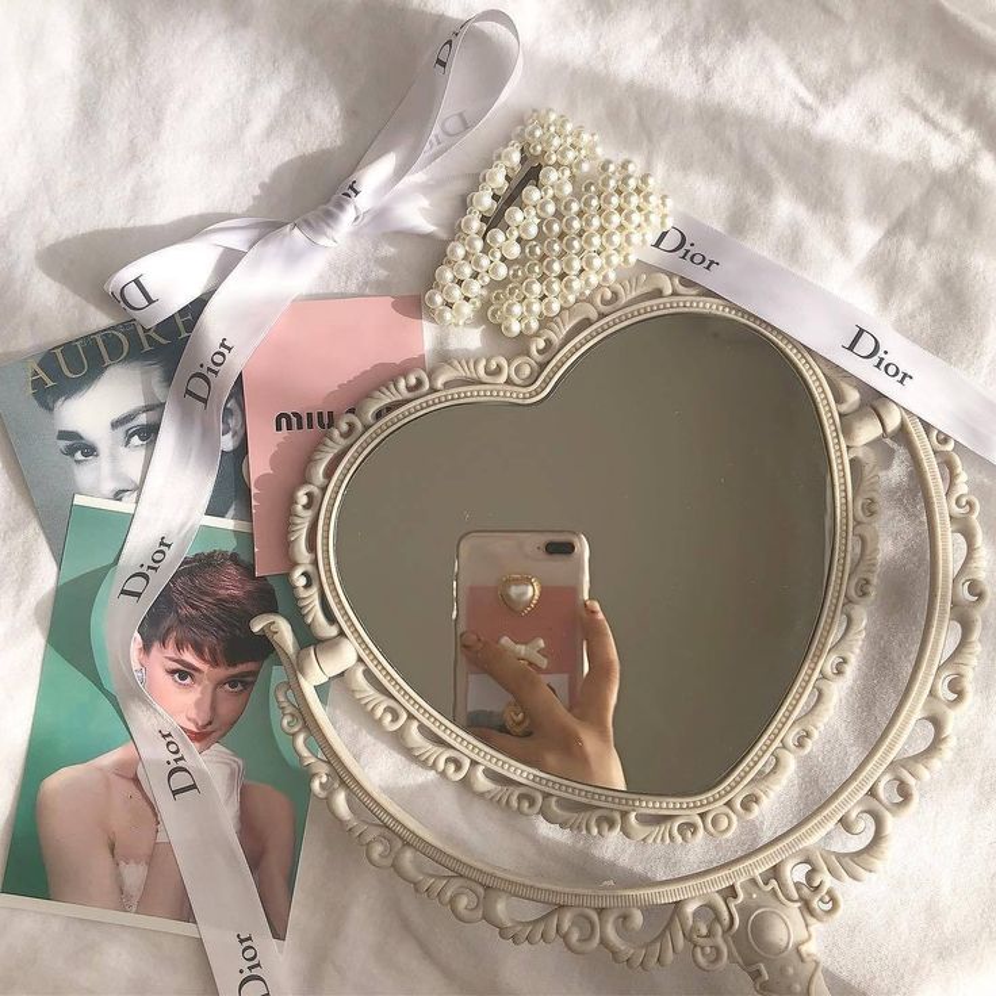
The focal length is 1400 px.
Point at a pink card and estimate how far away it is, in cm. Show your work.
Location: (315, 394)
Edge pixels: (256, 570), (370, 299)
Span in the image = √((370 - 256)² + (570 - 299)²) = 294 px
Physical span ≈ 10.0 cm
Depth = focal length · physical span / span in the image = 1400 · 10.0 / 294 = 47.6 cm
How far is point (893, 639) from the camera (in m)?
0.480
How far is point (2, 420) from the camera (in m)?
0.481
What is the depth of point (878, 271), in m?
0.486
